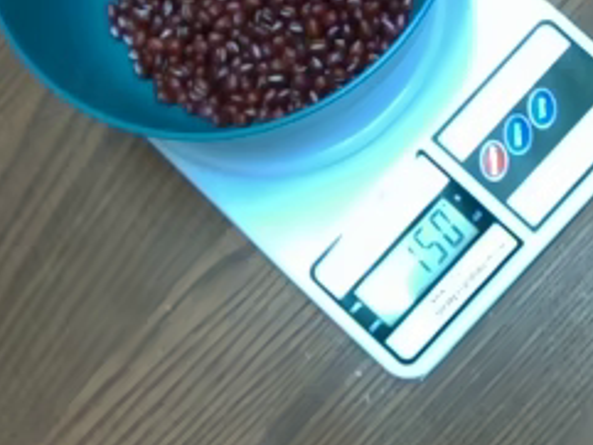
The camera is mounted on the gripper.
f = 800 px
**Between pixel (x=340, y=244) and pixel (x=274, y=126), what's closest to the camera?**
pixel (x=274, y=126)

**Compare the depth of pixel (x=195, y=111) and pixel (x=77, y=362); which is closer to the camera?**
pixel (x=195, y=111)

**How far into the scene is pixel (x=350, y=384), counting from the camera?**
around 0.333 m

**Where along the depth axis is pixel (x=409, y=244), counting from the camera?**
around 0.317 m

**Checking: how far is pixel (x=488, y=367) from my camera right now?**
around 0.320 m

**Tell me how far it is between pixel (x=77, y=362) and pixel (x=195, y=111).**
around 0.129 m

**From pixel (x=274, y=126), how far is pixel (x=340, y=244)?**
around 0.086 m

